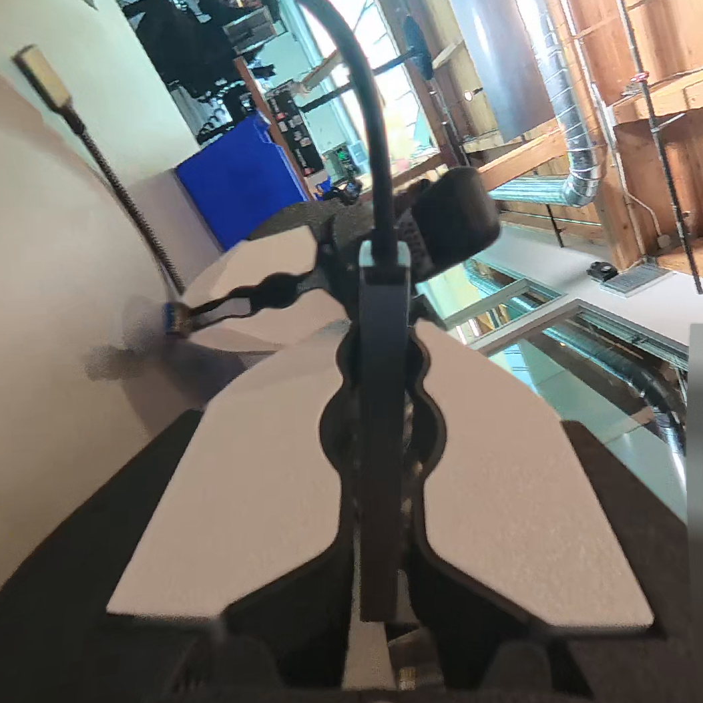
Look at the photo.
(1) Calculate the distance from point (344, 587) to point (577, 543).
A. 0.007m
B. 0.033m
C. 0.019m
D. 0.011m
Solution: B
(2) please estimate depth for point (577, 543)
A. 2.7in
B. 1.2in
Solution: A
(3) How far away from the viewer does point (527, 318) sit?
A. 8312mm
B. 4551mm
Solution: B
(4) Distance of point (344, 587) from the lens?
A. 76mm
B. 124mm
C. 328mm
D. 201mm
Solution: A
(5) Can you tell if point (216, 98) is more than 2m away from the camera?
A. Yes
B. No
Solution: A
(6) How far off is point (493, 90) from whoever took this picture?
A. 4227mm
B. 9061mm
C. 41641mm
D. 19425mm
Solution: A
